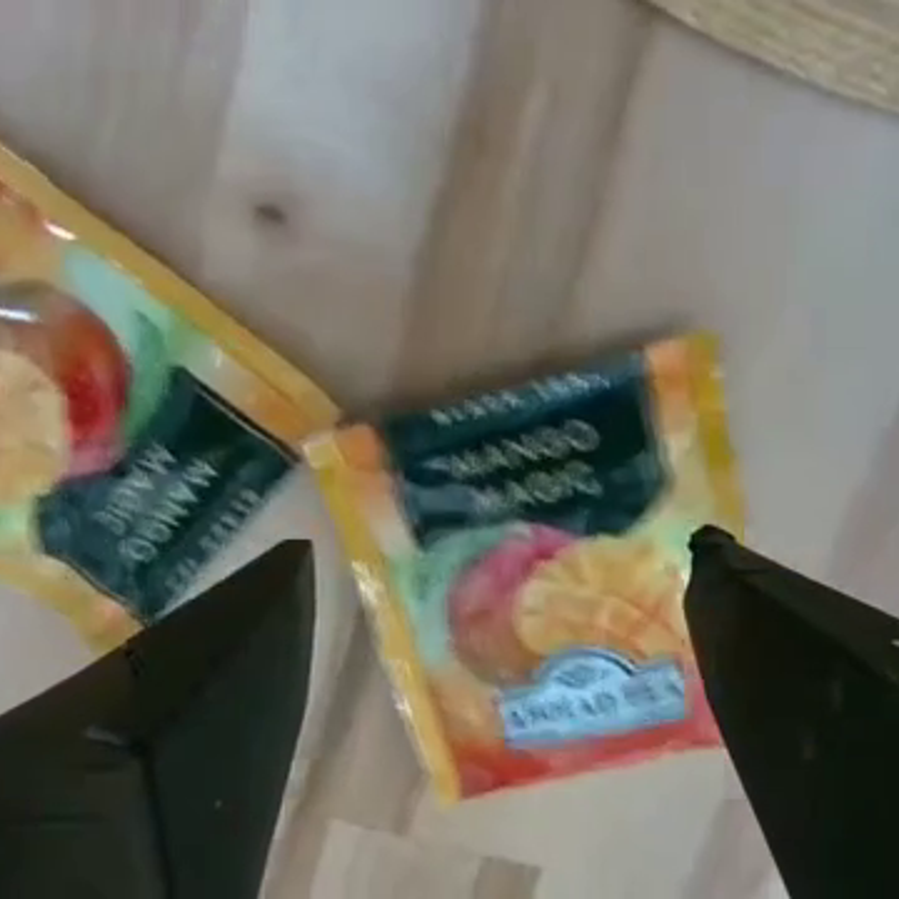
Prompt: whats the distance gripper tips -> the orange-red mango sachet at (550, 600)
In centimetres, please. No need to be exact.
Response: 3

